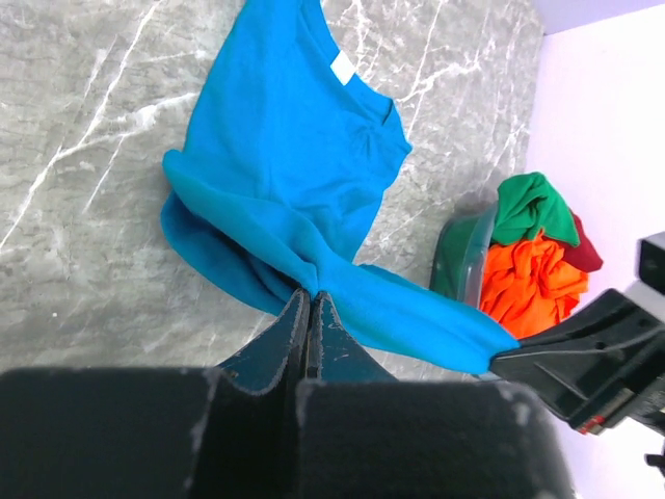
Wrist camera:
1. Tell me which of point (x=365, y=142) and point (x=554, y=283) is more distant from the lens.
Point (x=554, y=283) is further.
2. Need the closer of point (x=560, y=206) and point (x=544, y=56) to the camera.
The closer one is point (x=560, y=206).
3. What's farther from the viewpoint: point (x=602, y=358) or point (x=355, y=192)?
It's point (x=355, y=192).
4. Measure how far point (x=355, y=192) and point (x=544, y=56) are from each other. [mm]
I'd say 668 millimetres.
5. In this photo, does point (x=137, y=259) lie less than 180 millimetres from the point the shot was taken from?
No
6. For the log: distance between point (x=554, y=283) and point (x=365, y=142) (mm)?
391 millimetres
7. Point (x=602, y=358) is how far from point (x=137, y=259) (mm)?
It comes to 348 millimetres.
